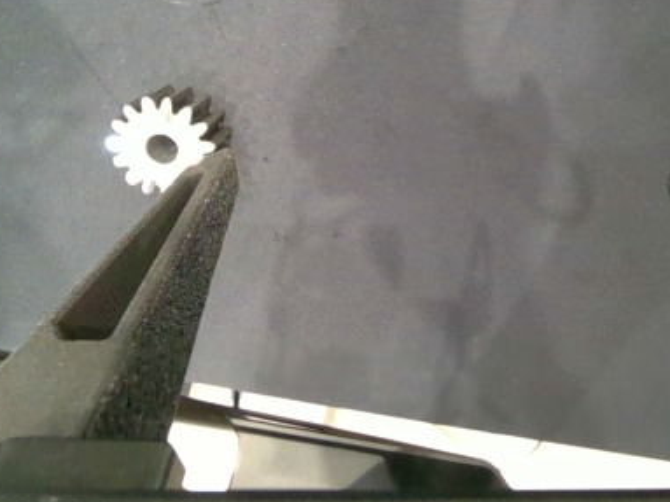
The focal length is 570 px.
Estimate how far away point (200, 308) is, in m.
0.106
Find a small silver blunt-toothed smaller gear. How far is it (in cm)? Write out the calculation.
Position in the image: (170, 132)
Opposite edges: (118, 167), (208, 100)
Size in pixels = sqrt((208 - 118)**2 + (167 - 100)**2) = 112 px
Physical size ~ 5.4 cm
Distance = focal length * physical size / size in pixels = 570 * 5.4 / 112 = 27.5 cm
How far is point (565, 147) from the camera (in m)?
0.304
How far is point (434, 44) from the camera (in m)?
0.283
